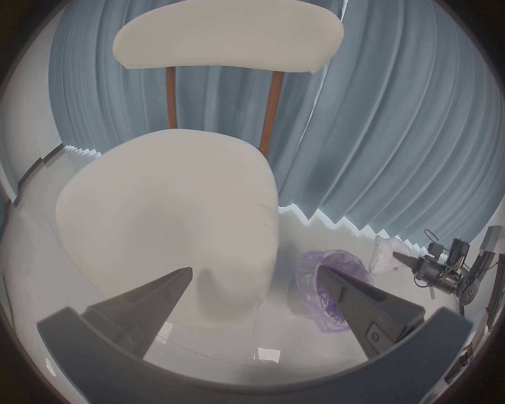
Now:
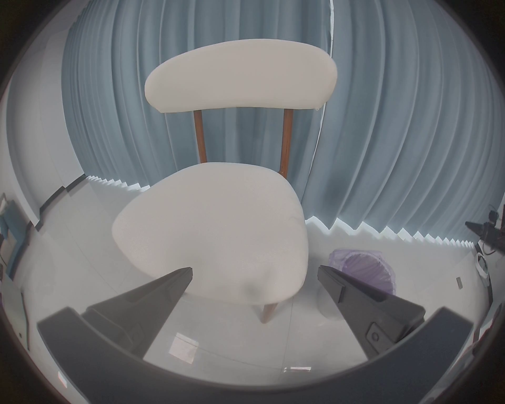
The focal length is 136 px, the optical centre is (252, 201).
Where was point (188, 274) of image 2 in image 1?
on the gripper
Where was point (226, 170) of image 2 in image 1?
[193, 137]
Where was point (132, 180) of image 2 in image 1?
[106, 150]
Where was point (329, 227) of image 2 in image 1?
[308, 218]
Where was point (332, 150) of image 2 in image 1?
[324, 134]
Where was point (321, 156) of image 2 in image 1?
[310, 138]
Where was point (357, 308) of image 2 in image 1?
on the gripper
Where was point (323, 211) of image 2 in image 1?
[304, 199]
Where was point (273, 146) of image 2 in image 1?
[257, 121]
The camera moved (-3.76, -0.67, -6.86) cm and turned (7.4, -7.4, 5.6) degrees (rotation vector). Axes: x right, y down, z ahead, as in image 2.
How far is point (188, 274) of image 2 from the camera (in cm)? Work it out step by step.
Same point in image 1: it moves with the camera, so can't triangulate
Depth by eye ≈ 8.9 cm
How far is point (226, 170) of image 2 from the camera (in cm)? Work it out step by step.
Same point in image 1: (193, 137)
Lens distortion: too large to triangulate
Depth by eye ≈ 38.5 cm
